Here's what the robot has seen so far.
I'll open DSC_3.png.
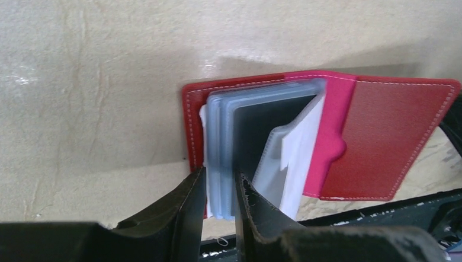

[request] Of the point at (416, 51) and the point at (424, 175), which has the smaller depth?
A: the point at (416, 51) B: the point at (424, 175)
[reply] A
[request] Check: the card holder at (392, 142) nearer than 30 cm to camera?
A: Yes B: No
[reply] A
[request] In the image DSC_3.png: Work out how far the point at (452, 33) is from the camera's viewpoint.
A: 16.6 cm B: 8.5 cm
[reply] A
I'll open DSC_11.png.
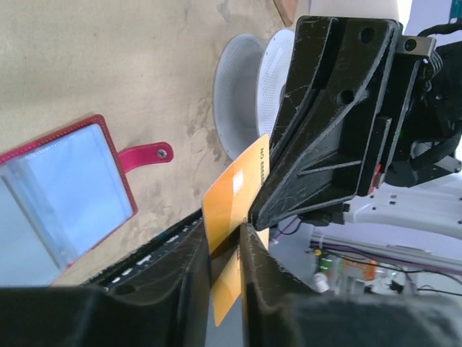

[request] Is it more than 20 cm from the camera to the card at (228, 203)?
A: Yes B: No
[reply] B
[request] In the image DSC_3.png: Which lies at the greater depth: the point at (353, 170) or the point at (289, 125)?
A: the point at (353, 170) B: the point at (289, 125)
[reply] A
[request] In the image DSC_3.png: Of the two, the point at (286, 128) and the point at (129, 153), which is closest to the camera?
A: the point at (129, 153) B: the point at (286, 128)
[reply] B
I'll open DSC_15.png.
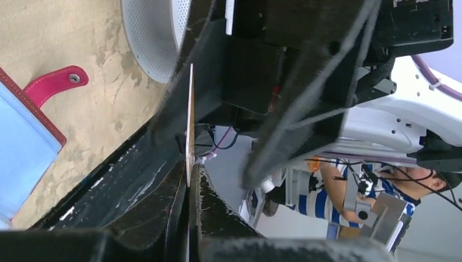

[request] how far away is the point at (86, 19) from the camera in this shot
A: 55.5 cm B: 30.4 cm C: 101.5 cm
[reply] B
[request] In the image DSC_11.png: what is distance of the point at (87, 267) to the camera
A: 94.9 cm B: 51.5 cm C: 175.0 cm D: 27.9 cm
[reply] D
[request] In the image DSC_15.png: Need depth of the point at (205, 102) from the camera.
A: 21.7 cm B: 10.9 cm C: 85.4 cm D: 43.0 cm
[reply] A
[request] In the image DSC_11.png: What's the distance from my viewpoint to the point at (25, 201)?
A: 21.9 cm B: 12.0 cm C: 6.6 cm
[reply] A
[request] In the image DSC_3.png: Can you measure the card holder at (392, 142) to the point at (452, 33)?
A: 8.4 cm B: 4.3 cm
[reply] A
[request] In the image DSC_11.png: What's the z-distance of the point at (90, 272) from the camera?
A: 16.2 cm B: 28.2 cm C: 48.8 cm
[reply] B
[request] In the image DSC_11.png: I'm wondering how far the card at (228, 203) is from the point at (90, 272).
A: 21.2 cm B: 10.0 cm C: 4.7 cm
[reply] A
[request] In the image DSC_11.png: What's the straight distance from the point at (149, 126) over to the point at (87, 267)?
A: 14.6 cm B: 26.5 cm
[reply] A
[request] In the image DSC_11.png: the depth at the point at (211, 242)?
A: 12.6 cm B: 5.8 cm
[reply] A
